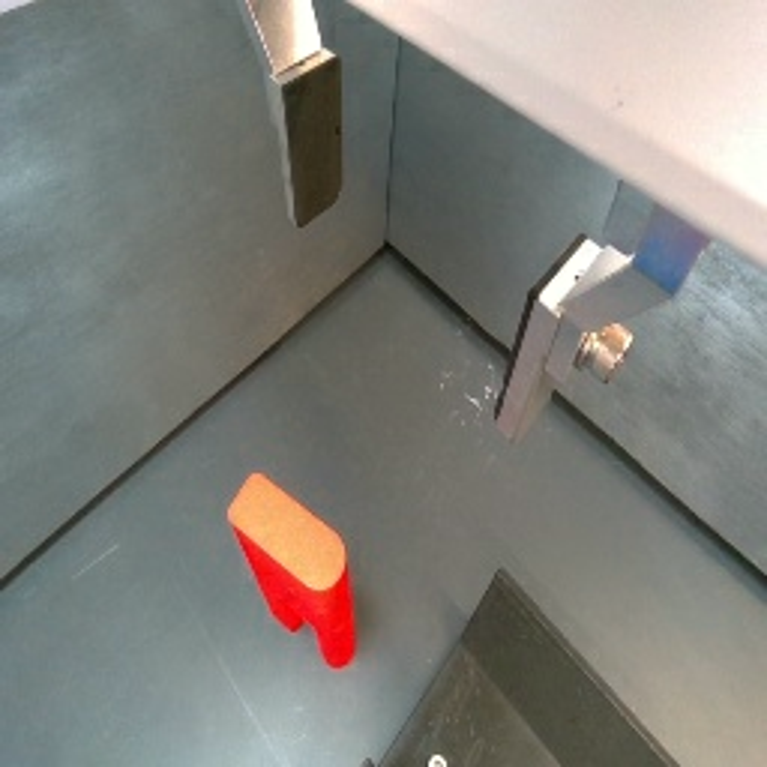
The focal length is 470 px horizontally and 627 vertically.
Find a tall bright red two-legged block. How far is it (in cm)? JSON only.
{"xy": [301, 564], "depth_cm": 18.5}
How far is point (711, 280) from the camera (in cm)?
27.7
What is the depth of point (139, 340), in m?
0.310
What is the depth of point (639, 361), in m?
0.307
